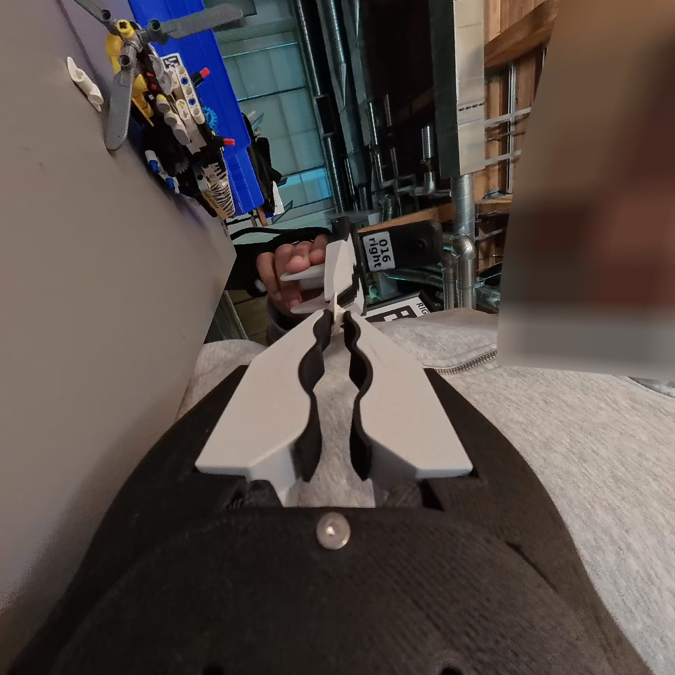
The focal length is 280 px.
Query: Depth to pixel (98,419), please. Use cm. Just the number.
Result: 9.1
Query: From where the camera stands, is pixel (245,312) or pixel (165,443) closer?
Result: pixel (165,443)
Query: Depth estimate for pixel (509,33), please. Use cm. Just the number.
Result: 218.0
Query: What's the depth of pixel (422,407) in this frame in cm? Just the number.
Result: 7.9
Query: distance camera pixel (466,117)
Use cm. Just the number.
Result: 236.1
